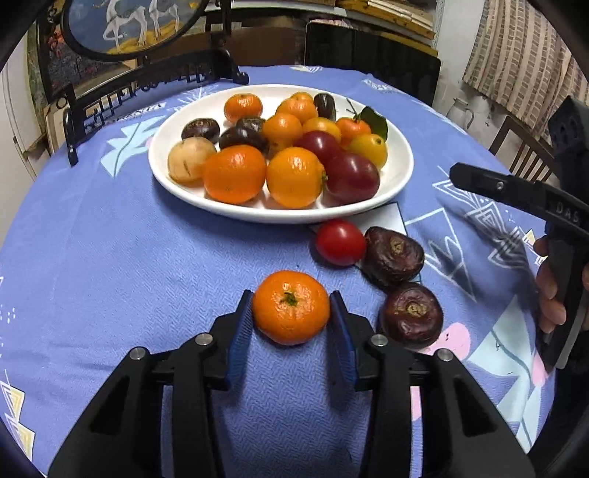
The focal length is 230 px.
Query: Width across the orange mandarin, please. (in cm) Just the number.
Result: 3.8
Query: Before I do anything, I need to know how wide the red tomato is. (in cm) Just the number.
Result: 3.2
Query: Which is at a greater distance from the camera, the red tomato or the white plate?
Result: white plate
